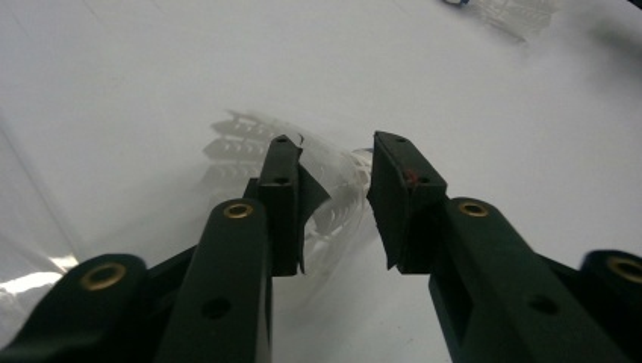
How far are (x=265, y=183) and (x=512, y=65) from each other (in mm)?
241

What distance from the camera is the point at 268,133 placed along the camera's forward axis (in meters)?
0.16

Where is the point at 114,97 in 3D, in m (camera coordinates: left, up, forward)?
(0.095, 0.039, 0.149)

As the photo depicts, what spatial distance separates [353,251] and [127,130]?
0.368 feet

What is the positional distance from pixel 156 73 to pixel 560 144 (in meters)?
0.25

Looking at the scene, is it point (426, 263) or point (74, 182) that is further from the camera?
point (74, 182)

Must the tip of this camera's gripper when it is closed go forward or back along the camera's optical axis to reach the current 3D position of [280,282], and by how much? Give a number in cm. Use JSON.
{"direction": "forward", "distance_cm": 2.3}

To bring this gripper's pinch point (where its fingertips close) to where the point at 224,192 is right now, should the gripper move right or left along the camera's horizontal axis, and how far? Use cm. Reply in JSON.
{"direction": "left", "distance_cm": 4.6}

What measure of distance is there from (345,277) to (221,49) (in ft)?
0.45

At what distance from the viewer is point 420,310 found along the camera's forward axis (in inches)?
5.50

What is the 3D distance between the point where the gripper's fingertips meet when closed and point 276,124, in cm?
6.8

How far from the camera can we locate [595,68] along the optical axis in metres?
0.27

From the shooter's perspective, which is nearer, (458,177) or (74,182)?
(74,182)

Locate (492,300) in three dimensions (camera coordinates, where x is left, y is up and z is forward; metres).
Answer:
(-0.030, -0.020, 0.056)

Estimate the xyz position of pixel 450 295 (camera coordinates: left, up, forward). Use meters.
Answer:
(-0.030, -0.026, 0.075)

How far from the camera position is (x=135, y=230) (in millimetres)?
125

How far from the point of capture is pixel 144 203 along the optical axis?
0.430ft

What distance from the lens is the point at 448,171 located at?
0.18 m

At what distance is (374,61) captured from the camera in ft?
0.68

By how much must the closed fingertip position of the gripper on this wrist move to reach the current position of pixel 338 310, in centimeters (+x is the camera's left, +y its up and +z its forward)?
(-0.2, -5.6, 2.3)

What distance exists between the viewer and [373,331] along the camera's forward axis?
5.15 inches

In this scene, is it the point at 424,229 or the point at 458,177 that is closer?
the point at 424,229

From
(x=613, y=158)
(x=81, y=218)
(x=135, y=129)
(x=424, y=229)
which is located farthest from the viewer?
(x=613, y=158)

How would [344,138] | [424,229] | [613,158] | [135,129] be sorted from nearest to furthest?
[424,229]
[135,129]
[344,138]
[613,158]

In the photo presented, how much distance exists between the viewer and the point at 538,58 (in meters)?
0.26

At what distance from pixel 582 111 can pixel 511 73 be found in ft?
0.20

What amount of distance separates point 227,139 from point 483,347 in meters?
0.13
